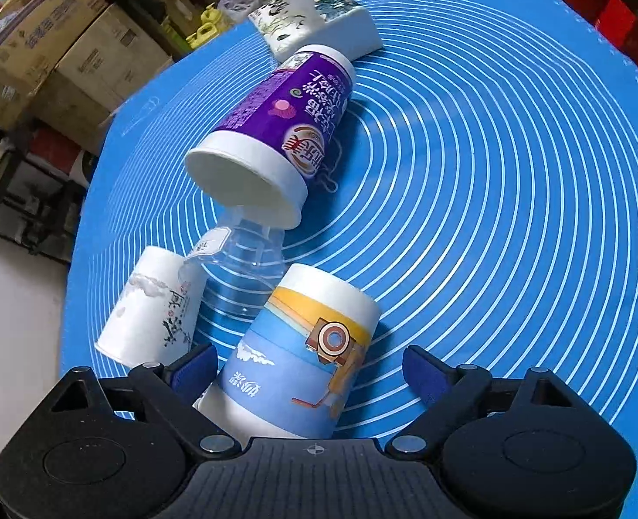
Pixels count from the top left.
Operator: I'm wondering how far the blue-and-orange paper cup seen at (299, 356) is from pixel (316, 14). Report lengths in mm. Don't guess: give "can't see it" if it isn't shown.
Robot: About 255 mm
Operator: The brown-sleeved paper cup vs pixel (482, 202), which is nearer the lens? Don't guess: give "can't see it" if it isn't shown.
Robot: can't see it
